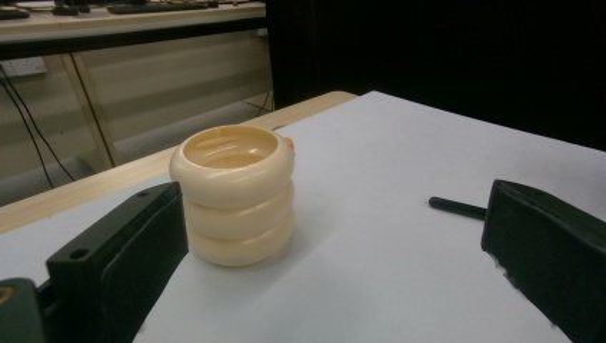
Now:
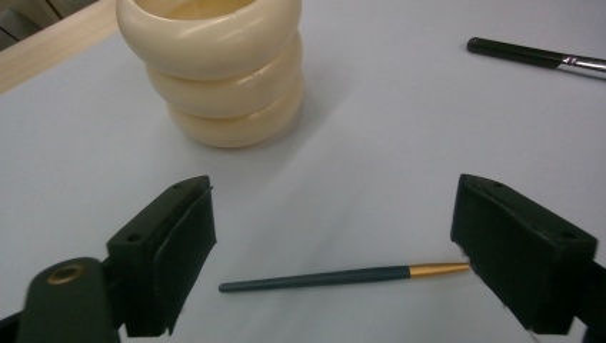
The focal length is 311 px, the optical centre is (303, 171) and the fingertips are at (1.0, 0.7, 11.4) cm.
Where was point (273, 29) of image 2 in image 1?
[271, 178]
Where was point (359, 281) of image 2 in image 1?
out of view
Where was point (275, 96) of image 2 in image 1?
[269, 227]
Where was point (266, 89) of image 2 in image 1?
[262, 220]
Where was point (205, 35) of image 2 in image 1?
[224, 178]
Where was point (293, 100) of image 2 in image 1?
[284, 232]
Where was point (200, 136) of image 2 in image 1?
[207, 254]
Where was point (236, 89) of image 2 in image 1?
[239, 217]
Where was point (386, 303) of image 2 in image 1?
out of view
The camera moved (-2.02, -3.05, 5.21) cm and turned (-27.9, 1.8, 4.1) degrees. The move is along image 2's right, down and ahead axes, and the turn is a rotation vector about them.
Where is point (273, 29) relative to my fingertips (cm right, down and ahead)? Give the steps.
Match in image 1: (271, 178)
Lens distortion: small
With the camera's turn undone = (271, 178) rotated by (27.9, -1.8, -4.1) degrees = (251, 18)
Parallax in x = 251 - 273 = -22 px
Pixels from centre = 251 - 303 = -52 px
Depth = (focal length * move right - pixels from centre * move ahead) / parallax = (311 * (-2.02) - (-52) * 5.21) / (-22) = (-628.22 - (-270.92)) / (-22) = -357.3 / (-22) = 16.2 cm
Right of the camera = (x - centre x) * depth / focal length = (273 - 303) * 16.2 / 311 = -1.6 cm
Down from the camera = (y - centre y) * depth / focal length = (29 - 171) * 16.2 / 311 = -7.4 cm
Offset = (right, down, depth) - fingertips = (-1.6, -7.4, 16.2) - (1.0, 0.7, 11.4) = (-2.6, -8.1, 4.8) cm
Between the fingers? no
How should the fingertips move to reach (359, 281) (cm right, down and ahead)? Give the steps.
Match in image 1: out of view, so can't triangulate
Depth by eye: about 18.0 cm
Right of the camera = (x - centre x) * depth / focal length = (359 - 303) * 18.0 / 311 = 3.2 cm
Down from the camera = (y - centre y) * depth / focal length = (281 - 171) * 18.0 / 311 = 6.4 cm
Offset = (right, down, depth) - fingertips = (3.2, 6.4, 18.0) - (1.0, 0.7, 11.4) = (2.2, 5.7, 6.6) cm
Between the fingers? no
